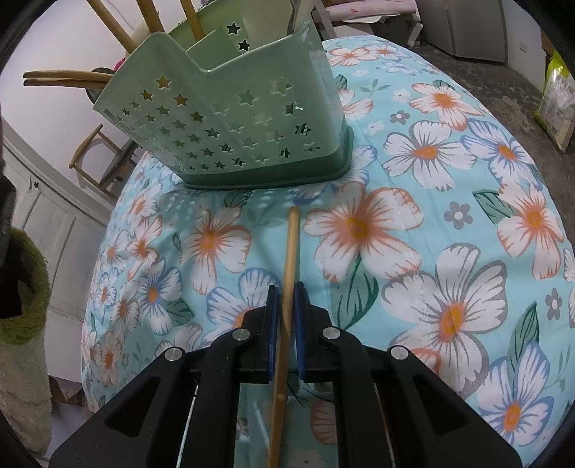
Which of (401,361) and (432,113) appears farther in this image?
(432,113)

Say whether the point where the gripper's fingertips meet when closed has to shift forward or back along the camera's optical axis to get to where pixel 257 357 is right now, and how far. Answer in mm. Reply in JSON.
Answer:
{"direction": "back", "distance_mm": 59}

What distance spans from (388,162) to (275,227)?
8.8cm

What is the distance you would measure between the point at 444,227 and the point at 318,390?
107 mm

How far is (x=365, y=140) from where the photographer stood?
14.9 centimetres

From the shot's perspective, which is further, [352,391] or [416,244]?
[416,244]

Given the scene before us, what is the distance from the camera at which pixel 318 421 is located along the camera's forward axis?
80 millimetres

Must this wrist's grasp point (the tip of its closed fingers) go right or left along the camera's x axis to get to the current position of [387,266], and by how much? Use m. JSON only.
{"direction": "right", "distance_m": 0.051}

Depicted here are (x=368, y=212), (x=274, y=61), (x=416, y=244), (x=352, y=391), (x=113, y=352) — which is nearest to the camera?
(x=352, y=391)

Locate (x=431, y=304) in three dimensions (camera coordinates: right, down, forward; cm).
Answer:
(7.0, 3.2, 8.5)

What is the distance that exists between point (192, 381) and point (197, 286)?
9.2 centimetres

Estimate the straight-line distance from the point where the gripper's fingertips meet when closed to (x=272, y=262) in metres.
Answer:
0.02

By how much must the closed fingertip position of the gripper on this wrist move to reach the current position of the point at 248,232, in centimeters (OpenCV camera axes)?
(-2.6, -4.1, 2.1)

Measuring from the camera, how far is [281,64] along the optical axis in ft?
0.26

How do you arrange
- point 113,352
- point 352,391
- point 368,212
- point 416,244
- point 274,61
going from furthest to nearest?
point 113,352 → point 368,212 → point 416,244 → point 274,61 → point 352,391

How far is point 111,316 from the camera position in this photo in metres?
0.18

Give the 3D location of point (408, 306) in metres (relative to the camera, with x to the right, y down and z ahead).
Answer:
(0.059, 0.033, 0.091)

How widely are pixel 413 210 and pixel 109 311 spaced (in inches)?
11.96

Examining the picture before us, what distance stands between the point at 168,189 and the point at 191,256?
0.380 ft

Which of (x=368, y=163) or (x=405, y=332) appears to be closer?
(x=405, y=332)

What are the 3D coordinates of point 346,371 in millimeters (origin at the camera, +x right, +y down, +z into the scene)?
(19, 42, 58)

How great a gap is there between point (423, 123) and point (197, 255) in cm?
20.3

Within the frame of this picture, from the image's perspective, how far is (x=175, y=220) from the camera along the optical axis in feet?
0.64

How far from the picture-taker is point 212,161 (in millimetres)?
161

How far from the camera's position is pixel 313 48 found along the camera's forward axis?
0.08 m

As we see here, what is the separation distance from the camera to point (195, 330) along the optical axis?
132 mm

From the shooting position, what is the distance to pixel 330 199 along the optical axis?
138 mm
